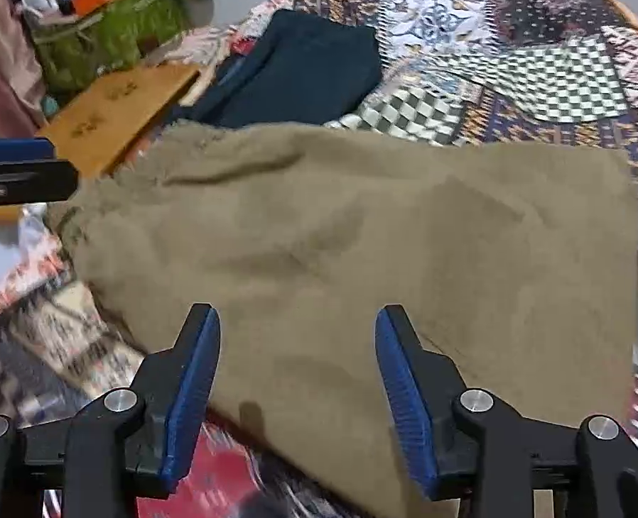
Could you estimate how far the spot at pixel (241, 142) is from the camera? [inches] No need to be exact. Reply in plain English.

The camera is 12 inches from the spot at pixel (241, 142).

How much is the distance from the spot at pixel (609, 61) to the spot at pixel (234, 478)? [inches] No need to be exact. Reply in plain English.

Just about 25 inches.

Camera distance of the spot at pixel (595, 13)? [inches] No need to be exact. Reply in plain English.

20 inches from the camera.

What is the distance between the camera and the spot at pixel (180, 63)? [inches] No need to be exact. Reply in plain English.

I'd estimate 38 inches.

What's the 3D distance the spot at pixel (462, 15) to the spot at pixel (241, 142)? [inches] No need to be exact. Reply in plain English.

22 inches

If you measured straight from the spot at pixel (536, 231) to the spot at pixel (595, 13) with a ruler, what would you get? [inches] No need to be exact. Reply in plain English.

20 inches

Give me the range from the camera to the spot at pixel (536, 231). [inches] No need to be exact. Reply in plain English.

The depth is 11 inches.

